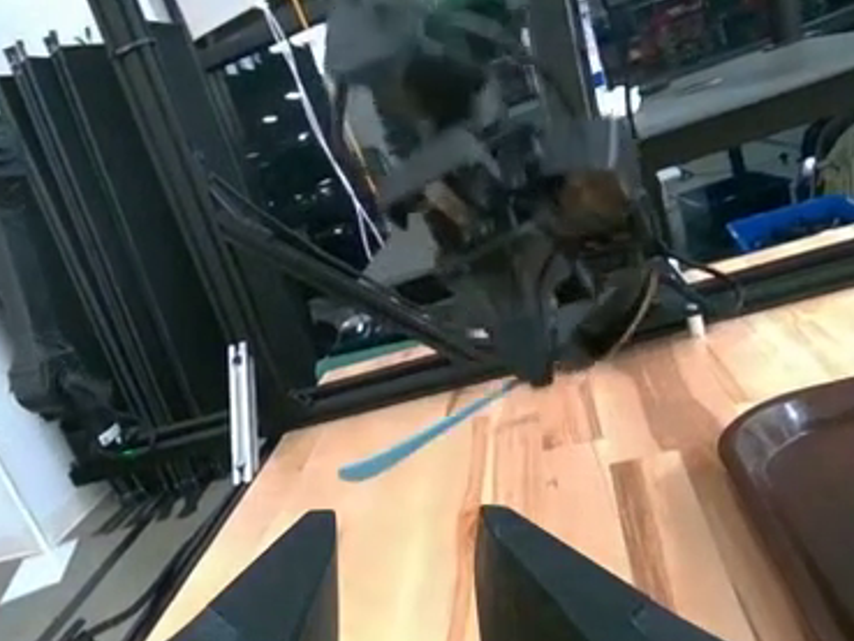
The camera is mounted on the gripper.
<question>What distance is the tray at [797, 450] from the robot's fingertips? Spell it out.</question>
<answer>Forty-two centimetres</answer>
